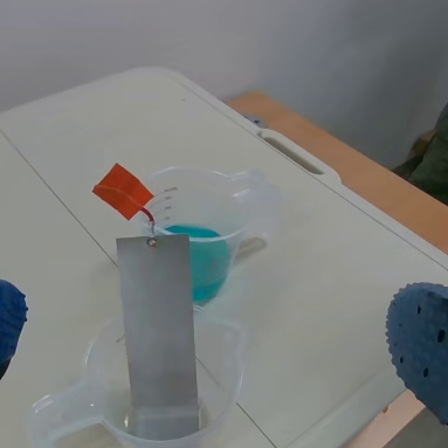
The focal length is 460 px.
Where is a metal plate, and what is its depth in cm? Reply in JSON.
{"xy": [153, 273], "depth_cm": 27.8}
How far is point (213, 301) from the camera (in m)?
0.400
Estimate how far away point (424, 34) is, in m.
1.054
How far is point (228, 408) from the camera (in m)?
0.326
